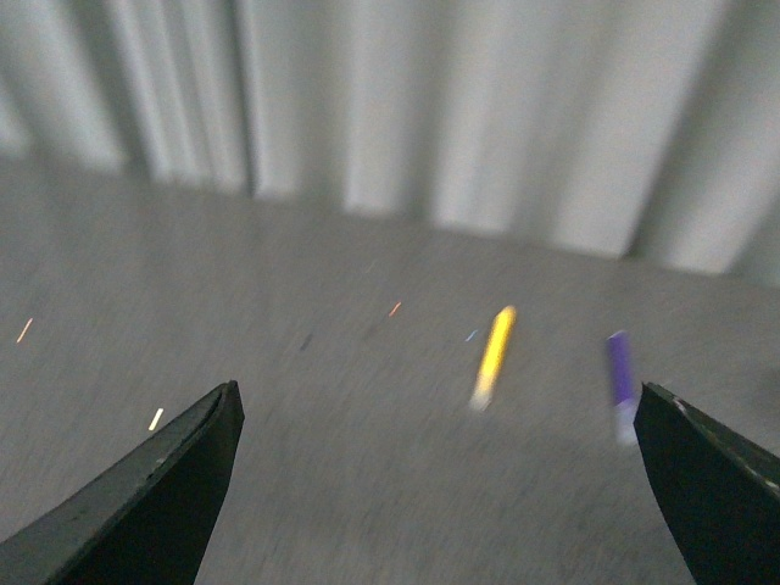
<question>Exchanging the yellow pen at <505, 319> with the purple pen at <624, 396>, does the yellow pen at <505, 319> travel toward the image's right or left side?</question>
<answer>right</answer>
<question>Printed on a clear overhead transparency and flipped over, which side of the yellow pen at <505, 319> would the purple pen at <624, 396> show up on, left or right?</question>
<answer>left</answer>
